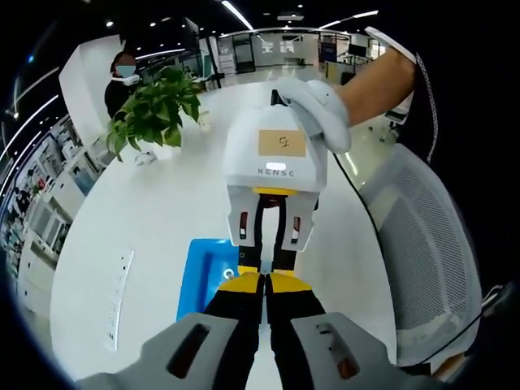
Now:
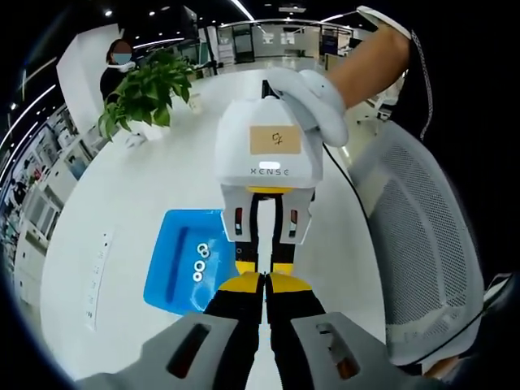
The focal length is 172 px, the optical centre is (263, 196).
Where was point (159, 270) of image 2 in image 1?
[188, 295]
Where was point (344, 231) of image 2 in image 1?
[358, 249]
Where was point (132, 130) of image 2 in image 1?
[142, 149]
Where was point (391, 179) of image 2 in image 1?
[399, 197]
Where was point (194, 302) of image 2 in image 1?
hidden
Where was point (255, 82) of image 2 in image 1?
[261, 93]
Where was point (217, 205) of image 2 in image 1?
hidden
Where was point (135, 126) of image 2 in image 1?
[145, 146]
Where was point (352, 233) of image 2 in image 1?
[365, 251]
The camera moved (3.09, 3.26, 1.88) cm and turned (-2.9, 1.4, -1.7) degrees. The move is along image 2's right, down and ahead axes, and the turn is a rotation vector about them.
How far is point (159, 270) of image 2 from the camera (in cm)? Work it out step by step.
Same point in image 1: (188, 295)
Lens distortion: too large to triangulate
Depth by eye: about 22.0 cm
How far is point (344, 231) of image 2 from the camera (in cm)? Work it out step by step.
Same point in image 1: (358, 249)
Lens distortion: too large to triangulate
Depth by eye: about 27.9 cm
